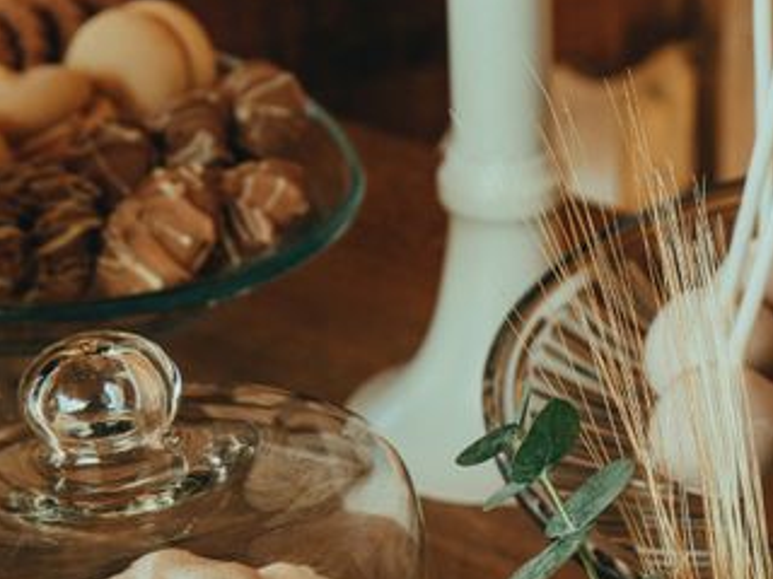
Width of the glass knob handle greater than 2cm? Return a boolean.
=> True
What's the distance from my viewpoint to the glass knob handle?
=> Approximately 75.0cm.
